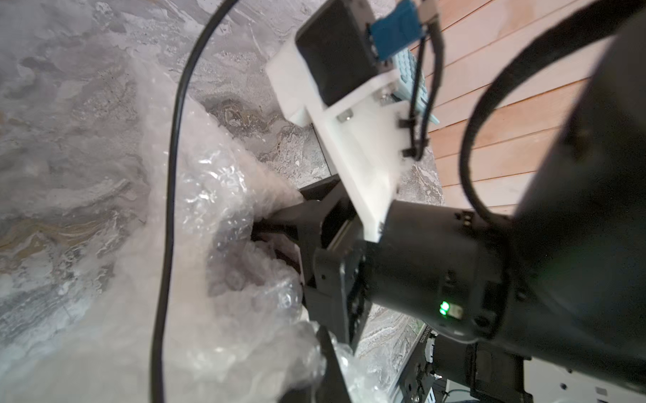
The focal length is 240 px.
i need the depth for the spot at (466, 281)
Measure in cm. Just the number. 10.1
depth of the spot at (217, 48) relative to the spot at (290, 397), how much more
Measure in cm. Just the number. 15.8
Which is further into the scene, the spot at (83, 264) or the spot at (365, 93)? spot at (83, 264)
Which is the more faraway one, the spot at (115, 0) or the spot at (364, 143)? spot at (115, 0)
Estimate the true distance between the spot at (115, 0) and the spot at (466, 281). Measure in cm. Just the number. 28.0
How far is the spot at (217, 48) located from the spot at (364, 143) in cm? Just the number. 19.6
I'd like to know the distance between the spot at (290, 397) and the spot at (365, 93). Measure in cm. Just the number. 9.2
